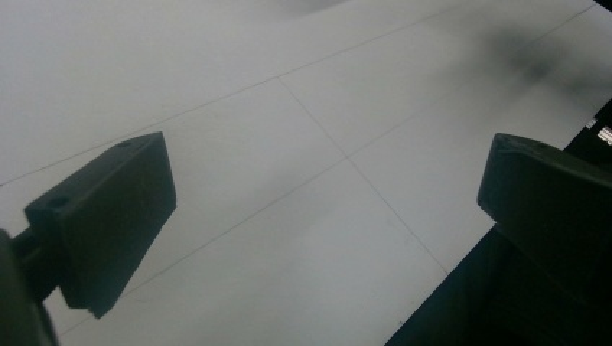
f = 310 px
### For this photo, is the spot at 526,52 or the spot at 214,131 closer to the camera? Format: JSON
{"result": "spot at 214,131"}

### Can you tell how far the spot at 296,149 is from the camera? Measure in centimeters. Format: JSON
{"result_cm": 23.4}

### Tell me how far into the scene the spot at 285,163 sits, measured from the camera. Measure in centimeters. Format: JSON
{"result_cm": 22.6}

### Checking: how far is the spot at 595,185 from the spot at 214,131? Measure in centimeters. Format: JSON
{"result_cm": 20.8}

